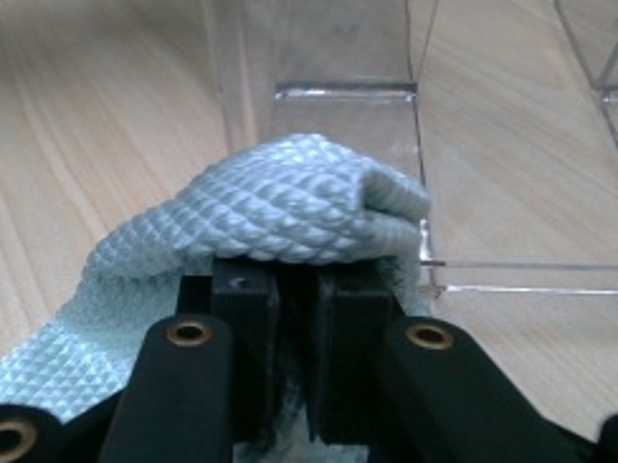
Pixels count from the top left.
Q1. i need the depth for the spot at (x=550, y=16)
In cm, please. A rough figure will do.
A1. 22

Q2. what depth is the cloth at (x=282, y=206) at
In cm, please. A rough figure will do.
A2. 8

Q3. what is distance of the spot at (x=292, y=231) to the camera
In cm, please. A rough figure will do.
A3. 8

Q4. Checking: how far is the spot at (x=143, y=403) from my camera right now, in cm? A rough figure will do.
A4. 6

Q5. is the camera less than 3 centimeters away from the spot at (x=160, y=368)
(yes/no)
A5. No.

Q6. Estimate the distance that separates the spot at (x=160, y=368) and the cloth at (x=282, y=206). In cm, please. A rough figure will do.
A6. 3

